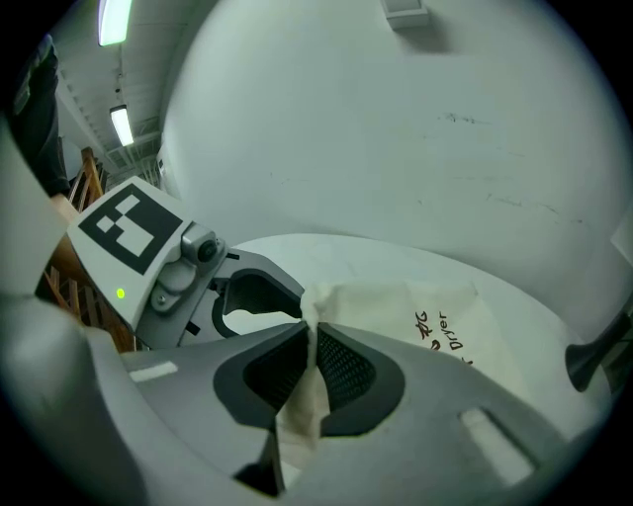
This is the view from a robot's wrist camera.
| shallower of the spot at pixel (398,238) and the spot at pixel (213,281) | the spot at pixel (213,281) |
| depth separation the spot at pixel (337,118) to the spot at pixel (347,225) | 15.5 cm |
| shallower of the spot at pixel (188,161) and the spot at pixel (260,280) | the spot at pixel (260,280) |
| point-to-point distance the spot at pixel (330,217)–the spot at pixel (260,280) | 37.6 cm |
| 3D dist the spot at pixel (213,281) to the spot at pixel (347,225) | 40.6 cm |
| the spot at pixel (398,238) to the spot at pixel (188,161) dist | 178.2 cm |
| the spot at pixel (330,217) z-depth | 47.8 cm |
